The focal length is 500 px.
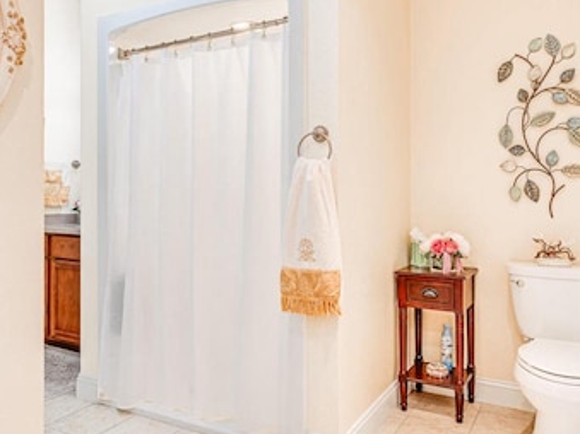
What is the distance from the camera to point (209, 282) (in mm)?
2391

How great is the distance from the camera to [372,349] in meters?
2.40

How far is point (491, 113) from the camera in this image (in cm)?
267

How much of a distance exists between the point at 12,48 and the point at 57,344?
3007 millimetres

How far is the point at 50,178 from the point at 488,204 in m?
3.40

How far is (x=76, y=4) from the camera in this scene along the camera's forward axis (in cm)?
442

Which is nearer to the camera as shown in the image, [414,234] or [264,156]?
[264,156]

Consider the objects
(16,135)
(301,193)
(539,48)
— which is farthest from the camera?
(539,48)

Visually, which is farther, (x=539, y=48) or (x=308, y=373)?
(x=539, y=48)

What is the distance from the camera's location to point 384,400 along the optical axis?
8.25 feet

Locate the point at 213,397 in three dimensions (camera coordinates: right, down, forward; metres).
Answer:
(-0.36, 0.85, 2.40)

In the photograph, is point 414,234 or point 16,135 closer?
point 16,135

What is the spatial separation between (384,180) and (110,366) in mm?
1708

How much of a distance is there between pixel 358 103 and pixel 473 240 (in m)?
1.09

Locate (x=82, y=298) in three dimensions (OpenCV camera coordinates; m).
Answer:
(-1.14, 0.45, 2.82)

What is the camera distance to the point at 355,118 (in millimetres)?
2160

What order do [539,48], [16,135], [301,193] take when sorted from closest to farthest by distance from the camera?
1. [16,135]
2. [301,193]
3. [539,48]

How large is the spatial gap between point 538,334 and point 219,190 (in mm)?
1642

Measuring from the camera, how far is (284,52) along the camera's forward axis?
2.15 metres

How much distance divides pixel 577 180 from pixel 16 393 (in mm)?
2537

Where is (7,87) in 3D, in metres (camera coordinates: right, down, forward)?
(-0.73, -0.33, 1.31)

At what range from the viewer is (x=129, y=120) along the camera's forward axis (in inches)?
102

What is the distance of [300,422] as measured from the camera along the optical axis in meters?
2.13
